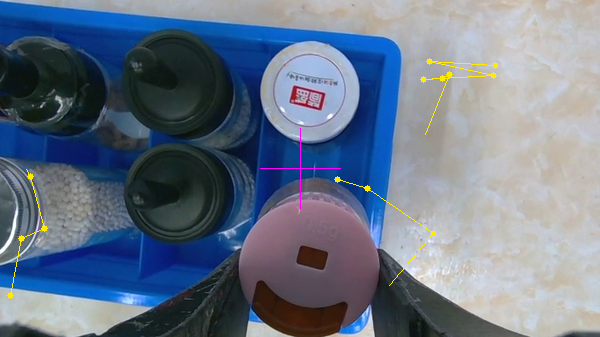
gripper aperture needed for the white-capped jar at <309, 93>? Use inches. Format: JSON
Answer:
{"result_in": 2.4}
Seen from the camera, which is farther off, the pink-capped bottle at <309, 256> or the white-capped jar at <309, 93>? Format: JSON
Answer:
{"result": "white-capped jar"}
